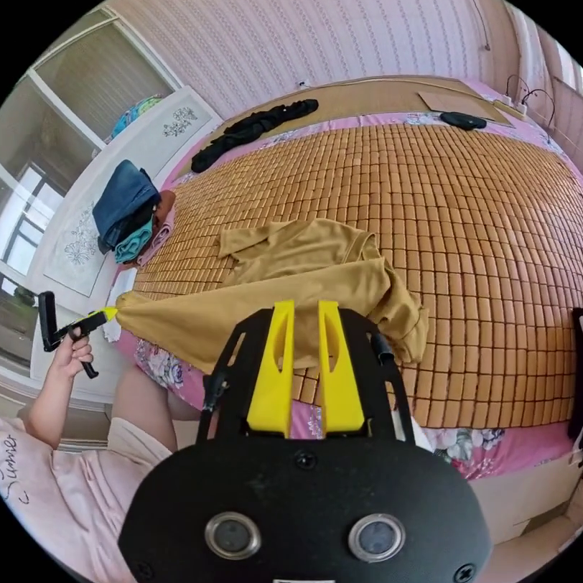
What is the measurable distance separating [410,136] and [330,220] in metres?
0.42

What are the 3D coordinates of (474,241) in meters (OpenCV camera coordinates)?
(0.336, -0.099, 0.274)

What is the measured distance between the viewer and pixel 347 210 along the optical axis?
1.379ft

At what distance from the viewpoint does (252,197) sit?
596mm

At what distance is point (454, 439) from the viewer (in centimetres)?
18.1

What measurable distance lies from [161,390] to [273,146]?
1.01 m

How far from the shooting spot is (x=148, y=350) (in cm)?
54.1

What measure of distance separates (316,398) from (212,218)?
62.8 centimetres

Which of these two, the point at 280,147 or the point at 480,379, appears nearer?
the point at 480,379

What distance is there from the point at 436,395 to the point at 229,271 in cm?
49.8

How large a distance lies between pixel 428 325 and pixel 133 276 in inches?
42.89

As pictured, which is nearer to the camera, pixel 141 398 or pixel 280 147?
pixel 141 398

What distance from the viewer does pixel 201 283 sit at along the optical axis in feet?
1.72

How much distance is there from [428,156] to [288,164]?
0.43m

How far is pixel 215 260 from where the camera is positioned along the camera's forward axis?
1.763 ft

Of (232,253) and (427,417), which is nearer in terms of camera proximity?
(427,417)

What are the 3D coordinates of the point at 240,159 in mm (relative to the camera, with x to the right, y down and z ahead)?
(-232, -586, 785)

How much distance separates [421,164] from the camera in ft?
1.28

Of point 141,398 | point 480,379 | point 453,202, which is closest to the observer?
point 480,379

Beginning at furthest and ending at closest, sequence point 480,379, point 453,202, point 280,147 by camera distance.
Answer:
point 280,147 > point 453,202 > point 480,379

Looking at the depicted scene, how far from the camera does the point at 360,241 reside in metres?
0.36

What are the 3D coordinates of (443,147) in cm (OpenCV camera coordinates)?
(41.5, -41.6, 38.3)

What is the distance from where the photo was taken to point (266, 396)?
6.6 centimetres
